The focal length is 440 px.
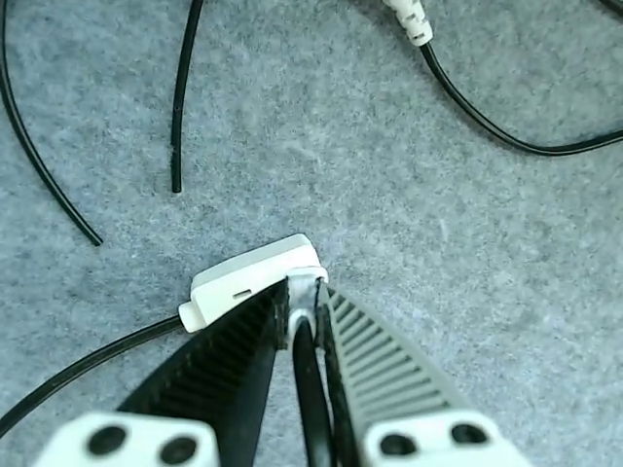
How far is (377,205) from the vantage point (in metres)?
0.180

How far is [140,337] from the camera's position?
0.565 feet

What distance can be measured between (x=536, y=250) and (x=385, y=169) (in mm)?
83

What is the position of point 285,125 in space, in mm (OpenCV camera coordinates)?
(-10, -41, 165)

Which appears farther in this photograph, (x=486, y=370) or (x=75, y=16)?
(x=486, y=370)

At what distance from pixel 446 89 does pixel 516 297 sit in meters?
0.101

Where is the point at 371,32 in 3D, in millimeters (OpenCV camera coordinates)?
(22, -74, 161)

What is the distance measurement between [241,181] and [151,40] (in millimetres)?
56

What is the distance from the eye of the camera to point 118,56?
0.149m

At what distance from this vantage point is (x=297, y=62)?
6.28 inches

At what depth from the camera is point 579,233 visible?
0.201m

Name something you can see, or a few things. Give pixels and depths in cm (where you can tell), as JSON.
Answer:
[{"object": "thin black cord", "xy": [306, 390]}, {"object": "white block-shaped outlet socket", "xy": [248, 281], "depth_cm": 16.1}]

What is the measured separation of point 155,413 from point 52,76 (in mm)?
122

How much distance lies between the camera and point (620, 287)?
214 millimetres

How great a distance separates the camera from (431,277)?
0.636ft

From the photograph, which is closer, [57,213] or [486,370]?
[57,213]

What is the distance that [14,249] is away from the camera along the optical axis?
159mm

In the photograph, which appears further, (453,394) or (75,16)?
(75,16)
